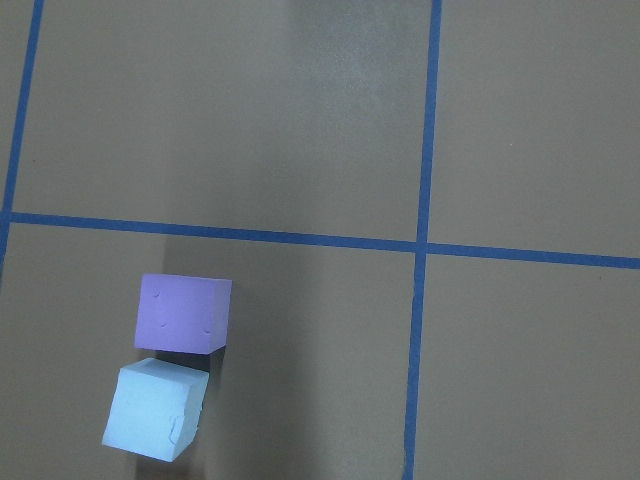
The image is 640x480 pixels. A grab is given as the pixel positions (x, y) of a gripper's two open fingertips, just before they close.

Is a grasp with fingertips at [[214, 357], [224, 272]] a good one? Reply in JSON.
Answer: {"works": true}

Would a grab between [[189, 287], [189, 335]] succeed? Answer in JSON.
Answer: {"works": false, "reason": "too_narrow"}

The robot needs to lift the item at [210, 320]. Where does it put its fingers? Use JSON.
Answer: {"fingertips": [[187, 262], [191, 361]]}

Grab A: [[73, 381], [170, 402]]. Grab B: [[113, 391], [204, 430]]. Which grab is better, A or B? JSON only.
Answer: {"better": "B", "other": "finger_hits_object"}

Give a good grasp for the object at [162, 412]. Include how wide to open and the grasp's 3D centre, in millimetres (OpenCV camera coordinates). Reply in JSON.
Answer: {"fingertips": [[111, 392], [209, 423]], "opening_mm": 89, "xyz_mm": [-135, 143, 390]}

